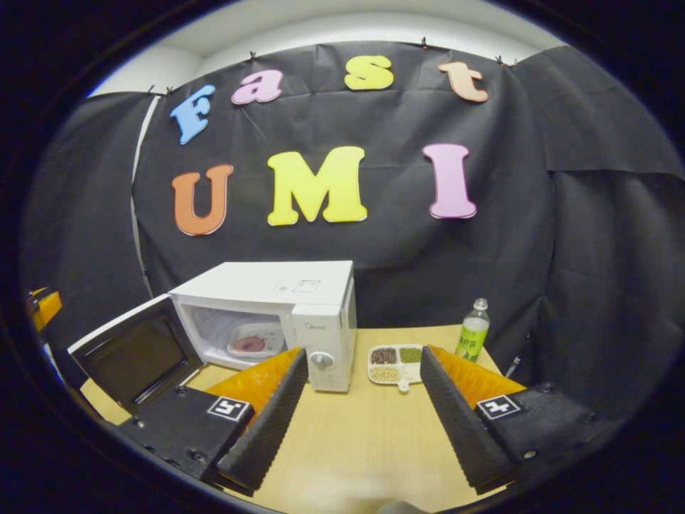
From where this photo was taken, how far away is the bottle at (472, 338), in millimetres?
406 millimetres.

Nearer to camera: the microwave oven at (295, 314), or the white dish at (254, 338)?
The microwave oven.

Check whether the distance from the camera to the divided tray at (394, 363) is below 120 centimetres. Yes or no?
Yes.

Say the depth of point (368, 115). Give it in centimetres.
67.6 centimetres.

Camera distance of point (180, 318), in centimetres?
43.6 centimetres.

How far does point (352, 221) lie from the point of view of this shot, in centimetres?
76.7 centimetres.

